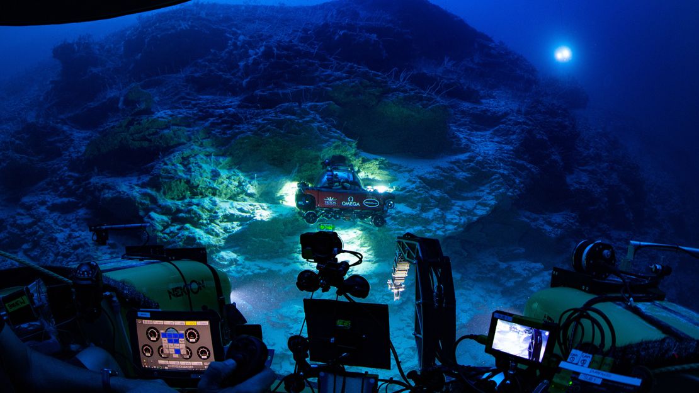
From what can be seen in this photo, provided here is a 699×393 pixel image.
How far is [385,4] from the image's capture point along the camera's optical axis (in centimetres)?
3900

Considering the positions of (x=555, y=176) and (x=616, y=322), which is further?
(x=555, y=176)

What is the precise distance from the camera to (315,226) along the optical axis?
18844mm

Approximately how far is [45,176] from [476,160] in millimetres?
29166

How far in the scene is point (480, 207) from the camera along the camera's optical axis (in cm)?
2183

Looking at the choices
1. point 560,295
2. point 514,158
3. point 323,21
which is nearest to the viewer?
point 560,295

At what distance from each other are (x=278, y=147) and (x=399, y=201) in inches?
320

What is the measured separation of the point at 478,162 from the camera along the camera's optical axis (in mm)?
23484

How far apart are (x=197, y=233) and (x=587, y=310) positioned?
1830 cm

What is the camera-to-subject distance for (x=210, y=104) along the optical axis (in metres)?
23.2

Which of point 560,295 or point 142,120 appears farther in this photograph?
point 142,120

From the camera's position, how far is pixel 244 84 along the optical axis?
82.6 ft

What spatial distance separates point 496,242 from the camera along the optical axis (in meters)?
23.0

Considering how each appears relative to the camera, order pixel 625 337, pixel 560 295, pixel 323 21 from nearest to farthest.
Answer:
pixel 625 337
pixel 560 295
pixel 323 21

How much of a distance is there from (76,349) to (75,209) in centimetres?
2130

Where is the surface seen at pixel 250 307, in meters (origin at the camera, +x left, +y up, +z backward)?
(5.10, -5.71, -17.11)

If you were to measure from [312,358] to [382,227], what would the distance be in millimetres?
16499

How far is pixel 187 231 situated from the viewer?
17.7 metres

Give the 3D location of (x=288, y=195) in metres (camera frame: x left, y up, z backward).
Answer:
(3.68, 0.06, -20.16)

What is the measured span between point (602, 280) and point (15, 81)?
4857cm

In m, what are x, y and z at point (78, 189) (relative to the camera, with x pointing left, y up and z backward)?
(16.32, 0.40, -20.03)

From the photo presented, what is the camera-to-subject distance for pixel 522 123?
26906 millimetres

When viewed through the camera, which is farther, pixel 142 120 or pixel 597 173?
pixel 597 173
